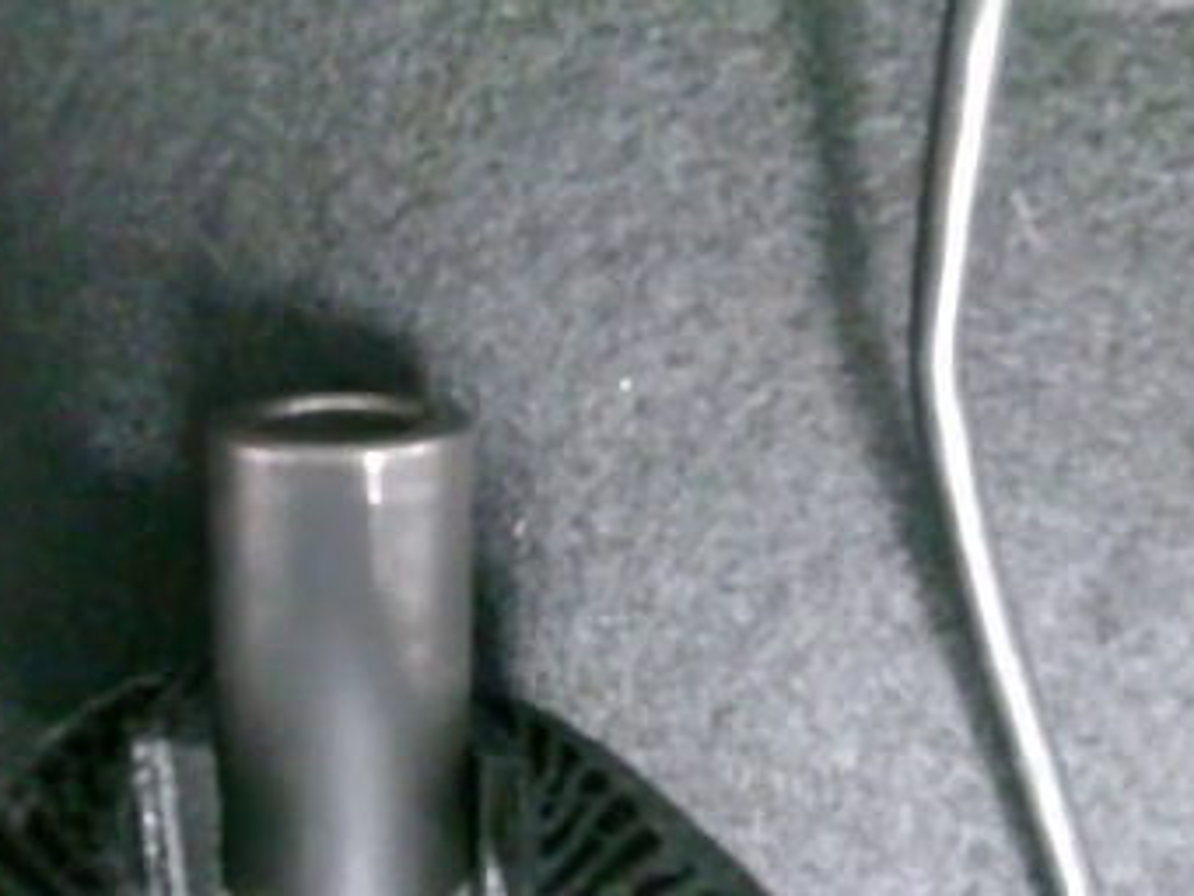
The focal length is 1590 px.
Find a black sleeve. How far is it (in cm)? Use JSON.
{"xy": [334, 600], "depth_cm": 10.7}
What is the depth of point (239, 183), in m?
0.120
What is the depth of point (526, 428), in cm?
12.4
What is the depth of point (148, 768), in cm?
11.1
